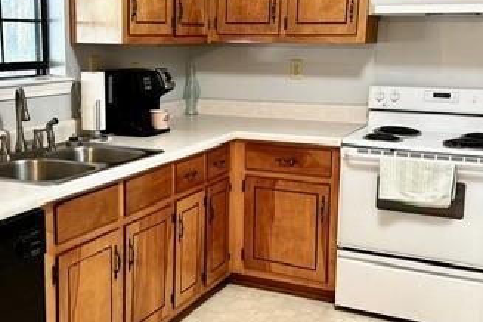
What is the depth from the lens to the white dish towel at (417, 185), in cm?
302.3
